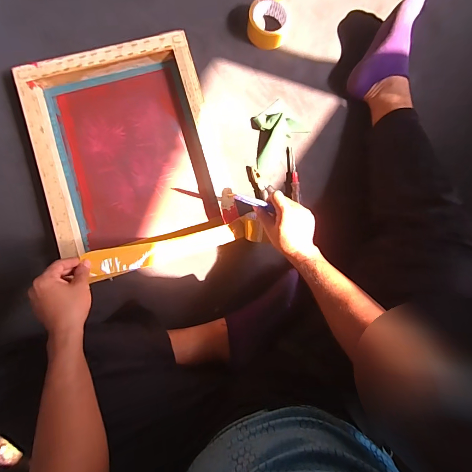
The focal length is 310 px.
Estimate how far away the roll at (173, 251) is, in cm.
61.3
